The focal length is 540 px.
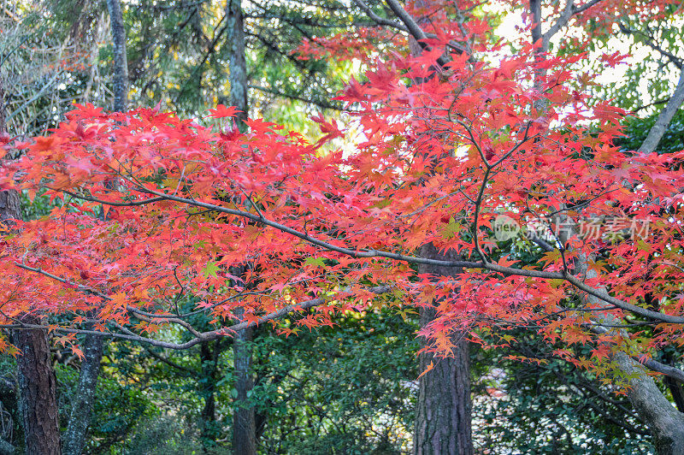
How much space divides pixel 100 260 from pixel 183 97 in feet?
16.1

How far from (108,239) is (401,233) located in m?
1.93

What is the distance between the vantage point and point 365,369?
20.4 ft

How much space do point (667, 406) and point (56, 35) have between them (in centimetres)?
999

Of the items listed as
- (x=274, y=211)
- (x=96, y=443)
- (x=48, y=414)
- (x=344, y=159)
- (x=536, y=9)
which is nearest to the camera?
(x=274, y=211)

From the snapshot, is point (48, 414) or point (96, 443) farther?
point (96, 443)

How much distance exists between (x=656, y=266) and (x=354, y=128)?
224cm

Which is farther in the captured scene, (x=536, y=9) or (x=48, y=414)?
(x=48, y=414)

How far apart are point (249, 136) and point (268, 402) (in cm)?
544

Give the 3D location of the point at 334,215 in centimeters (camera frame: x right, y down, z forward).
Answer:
(-3, -5, 237)

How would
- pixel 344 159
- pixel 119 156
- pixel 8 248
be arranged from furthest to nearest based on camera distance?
pixel 8 248
pixel 344 159
pixel 119 156

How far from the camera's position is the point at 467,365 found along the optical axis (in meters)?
4.59

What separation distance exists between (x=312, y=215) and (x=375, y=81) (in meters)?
1.07

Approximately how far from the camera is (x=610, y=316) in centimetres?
370

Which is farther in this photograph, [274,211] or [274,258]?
[274,258]

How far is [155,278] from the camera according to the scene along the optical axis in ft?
10.9

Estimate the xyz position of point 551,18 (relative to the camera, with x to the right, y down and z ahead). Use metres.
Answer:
(2.56, -2.55, 6.61)

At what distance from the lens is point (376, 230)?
8.14 ft

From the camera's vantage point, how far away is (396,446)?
20.6 ft

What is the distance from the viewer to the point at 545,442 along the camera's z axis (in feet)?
19.0

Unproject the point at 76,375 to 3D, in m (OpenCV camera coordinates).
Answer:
(-3.74, 2.09, 7.63)

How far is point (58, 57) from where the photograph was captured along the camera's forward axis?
8.68m

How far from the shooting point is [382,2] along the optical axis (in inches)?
297
